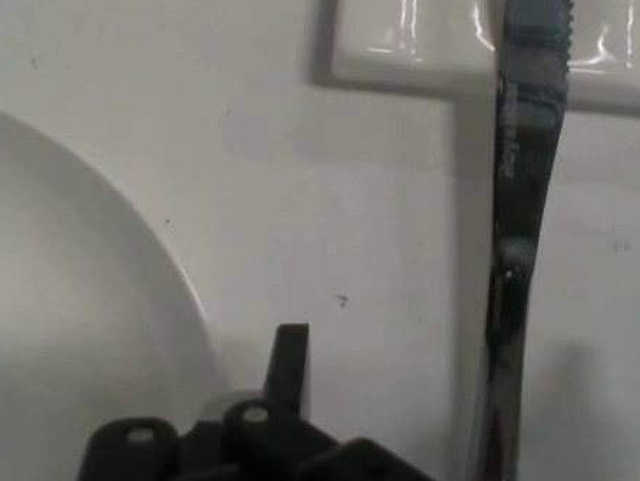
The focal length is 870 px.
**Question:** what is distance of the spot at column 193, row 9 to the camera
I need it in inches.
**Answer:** The depth of the spot at column 193, row 9 is 8.9 in.

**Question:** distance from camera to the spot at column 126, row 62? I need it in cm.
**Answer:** In camera coordinates, the spot at column 126, row 62 has a depth of 22.4 cm.

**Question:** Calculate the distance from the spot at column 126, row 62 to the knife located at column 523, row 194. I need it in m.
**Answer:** Measured in 3D, the distance from the spot at column 126, row 62 to the knife located at column 523, row 194 is 0.107 m.

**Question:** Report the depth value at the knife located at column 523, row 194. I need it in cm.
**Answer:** The depth of the knife located at column 523, row 194 is 21.9 cm.

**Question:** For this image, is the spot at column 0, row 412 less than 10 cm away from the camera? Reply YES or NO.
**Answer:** NO

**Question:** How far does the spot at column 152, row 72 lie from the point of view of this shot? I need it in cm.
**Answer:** From where the picture was taken, the spot at column 152, row 72 is about 22.4 cm away.

